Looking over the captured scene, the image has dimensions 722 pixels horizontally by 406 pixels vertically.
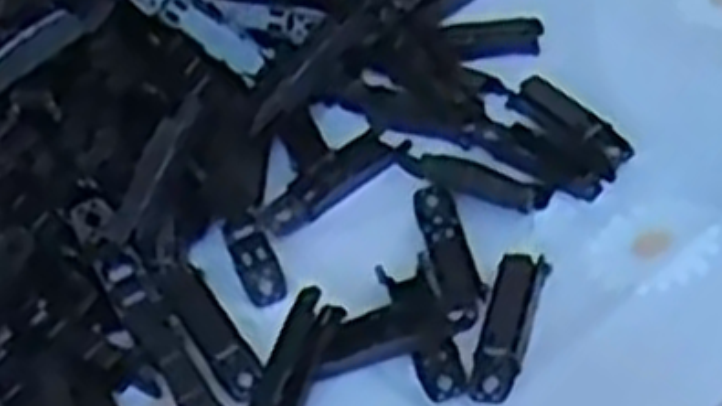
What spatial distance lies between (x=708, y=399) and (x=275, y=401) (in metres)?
0.138

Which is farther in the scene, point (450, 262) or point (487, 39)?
point (487, 39)

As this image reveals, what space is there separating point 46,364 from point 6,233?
57 mm

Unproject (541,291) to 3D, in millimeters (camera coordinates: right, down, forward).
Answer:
(63, 31, 465)

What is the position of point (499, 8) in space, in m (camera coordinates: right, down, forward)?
(0.060, -0.084, 0.581)

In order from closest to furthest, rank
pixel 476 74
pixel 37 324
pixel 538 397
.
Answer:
pixel 538 397 < pixel 37 324 < pixel 476 74

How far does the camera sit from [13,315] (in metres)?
0.482

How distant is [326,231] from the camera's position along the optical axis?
1.673 feet

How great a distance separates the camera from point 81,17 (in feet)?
1.761

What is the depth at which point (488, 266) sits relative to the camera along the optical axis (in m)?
0.480

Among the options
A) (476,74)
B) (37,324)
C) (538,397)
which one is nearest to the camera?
(538,397)

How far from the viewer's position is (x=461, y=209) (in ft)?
1.644

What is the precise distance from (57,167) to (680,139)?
0.760 feet

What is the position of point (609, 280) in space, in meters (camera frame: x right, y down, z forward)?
(0.086, 0.027, 0.463)

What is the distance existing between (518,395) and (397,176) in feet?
0.392

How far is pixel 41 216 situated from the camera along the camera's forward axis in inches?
20.06

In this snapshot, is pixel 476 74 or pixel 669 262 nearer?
pixel 669 262

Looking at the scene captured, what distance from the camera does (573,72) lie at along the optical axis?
0.539 m

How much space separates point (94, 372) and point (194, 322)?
0.037m

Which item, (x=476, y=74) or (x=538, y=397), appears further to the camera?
(x=476, y=74)

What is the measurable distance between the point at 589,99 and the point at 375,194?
0.301ft

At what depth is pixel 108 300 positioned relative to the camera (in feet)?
1.616

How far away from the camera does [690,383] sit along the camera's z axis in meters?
0.416
